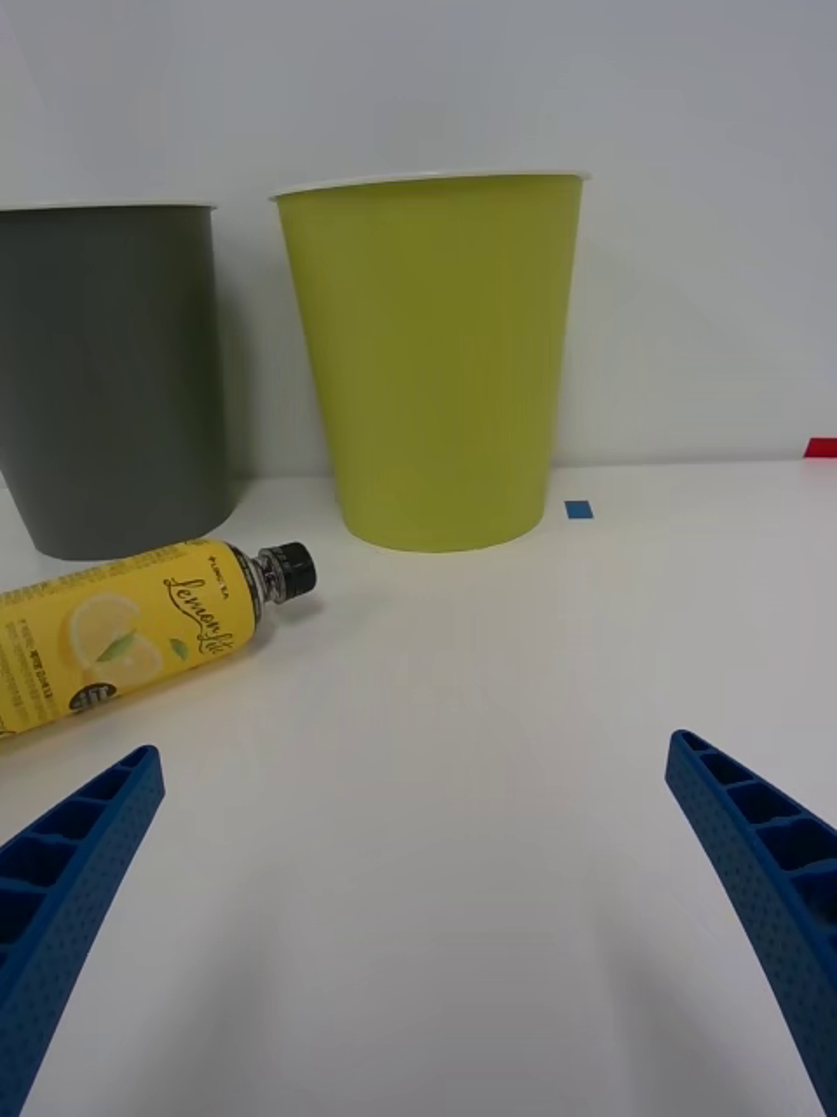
How wide must the gripper open to fit around the light green bin located at 435,346? (Unit: centimeters)
16.6 centimeters.
i need the depth for the black cap located at 297,568
(Unit: centimeters)
38.0 centimeters.
Of the bottle located at 65,646 and the light green bin located at 435,346, which sits deeper in the scene?
The light green bin.
